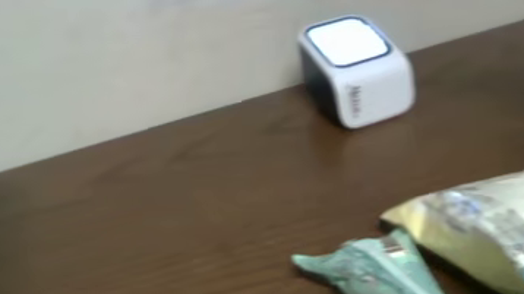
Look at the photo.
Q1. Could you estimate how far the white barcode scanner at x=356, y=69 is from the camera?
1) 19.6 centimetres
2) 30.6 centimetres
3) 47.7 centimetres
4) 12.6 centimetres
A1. 3) 47.7 centimetres

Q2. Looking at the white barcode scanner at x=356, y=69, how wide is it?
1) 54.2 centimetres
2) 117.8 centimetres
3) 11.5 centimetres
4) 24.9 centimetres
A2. 3) 11.5 centimetres

